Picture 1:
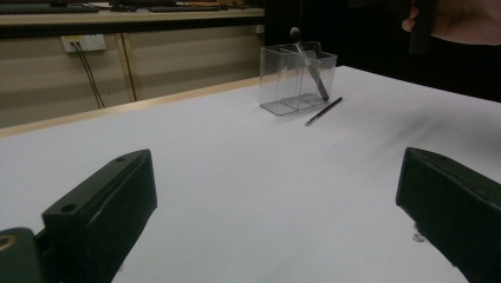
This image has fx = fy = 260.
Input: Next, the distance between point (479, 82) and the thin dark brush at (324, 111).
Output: 68.2cm
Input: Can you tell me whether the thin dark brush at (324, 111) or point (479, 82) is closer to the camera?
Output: The thin dark brush at (324, 111)
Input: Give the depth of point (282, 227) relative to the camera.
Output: 22.3cm
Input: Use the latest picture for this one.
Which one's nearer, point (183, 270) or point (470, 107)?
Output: Point (183, 270)
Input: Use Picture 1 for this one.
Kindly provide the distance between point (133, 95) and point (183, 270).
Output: 149.6cm
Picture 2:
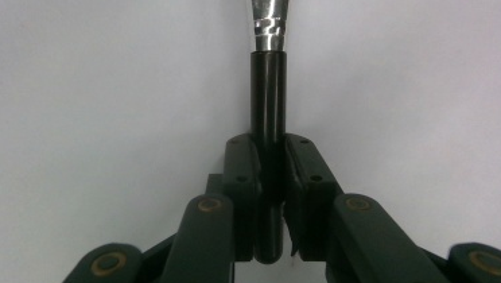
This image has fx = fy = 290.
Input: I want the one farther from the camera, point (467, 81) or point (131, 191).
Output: Point (467, 81)
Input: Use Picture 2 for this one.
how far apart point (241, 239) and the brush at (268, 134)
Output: 3.1cm
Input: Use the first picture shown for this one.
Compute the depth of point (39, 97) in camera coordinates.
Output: 120.1cm
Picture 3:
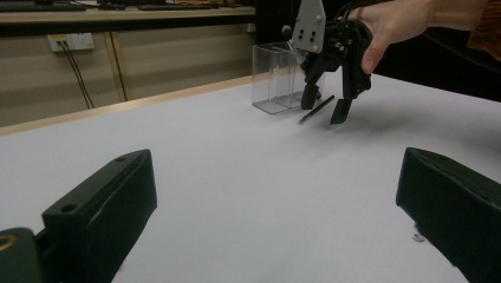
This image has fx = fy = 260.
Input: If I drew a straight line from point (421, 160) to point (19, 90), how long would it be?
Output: 154.3cm
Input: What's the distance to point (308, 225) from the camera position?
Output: 22.5cm
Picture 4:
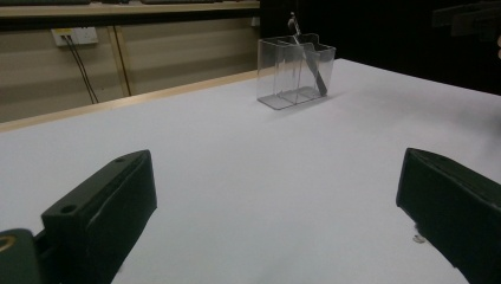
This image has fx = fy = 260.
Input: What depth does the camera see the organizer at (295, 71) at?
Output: 39.8cm
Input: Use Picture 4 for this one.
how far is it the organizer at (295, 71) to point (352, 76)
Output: 24.5cm
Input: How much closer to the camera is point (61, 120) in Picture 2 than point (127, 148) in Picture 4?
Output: 20.7cm
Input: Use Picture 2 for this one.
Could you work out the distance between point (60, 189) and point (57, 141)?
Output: 1.8cm
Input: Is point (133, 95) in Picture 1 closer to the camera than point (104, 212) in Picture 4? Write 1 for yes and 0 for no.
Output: 0
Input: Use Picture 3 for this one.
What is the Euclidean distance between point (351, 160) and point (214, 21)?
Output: 114.0cm
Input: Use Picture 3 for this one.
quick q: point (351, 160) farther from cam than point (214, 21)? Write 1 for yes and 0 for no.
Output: 0
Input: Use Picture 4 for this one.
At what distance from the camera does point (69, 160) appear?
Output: 28.9cm
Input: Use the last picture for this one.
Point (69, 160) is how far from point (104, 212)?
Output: 28.2cm
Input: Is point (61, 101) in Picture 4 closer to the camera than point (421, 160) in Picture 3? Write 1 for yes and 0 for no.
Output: 0
